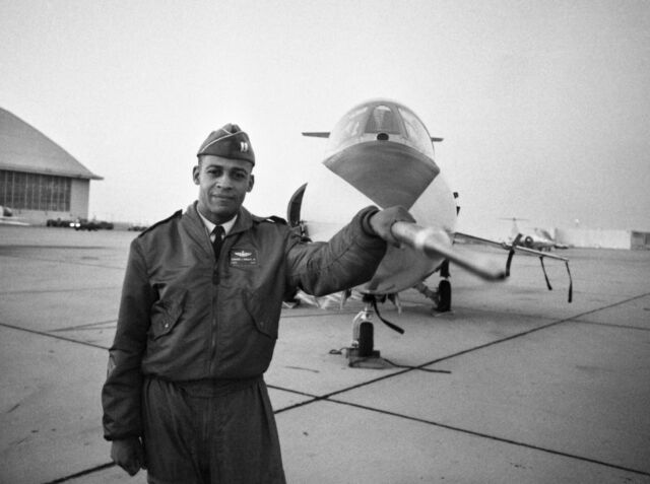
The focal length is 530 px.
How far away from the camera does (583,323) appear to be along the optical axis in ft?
27.5

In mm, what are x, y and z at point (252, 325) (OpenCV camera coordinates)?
(-275, 315, 2008)

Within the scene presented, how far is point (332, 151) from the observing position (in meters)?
5.15

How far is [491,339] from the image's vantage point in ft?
22.5

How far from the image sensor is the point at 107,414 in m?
2.00

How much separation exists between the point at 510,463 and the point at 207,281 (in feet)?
7.08

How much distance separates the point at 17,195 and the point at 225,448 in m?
70.4

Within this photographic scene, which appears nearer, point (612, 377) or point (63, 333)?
point (612, 377)

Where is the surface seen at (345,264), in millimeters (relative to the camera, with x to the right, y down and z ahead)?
(67, 72, 1699)

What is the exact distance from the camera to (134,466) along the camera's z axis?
6.70 feet

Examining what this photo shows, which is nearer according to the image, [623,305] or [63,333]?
[63,333]

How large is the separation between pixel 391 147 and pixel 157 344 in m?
3.17

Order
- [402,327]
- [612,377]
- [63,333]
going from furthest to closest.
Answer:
1. [402,327]
2. [63,333]
3. [612,377]

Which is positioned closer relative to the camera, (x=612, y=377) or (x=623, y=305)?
(x=612, y=377)

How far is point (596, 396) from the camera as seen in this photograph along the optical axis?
446 cm

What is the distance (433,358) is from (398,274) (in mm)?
1891

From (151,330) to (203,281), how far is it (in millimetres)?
307

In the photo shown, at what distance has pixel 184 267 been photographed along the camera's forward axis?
6.63 feet

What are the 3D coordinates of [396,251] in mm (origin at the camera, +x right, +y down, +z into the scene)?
(528, 67, 3910)

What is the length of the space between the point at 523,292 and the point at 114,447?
1243 centimetres

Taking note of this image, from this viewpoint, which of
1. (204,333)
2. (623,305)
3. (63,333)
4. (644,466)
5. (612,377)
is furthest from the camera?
(623,305)

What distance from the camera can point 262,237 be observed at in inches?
84.4

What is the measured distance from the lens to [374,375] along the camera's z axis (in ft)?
15.9
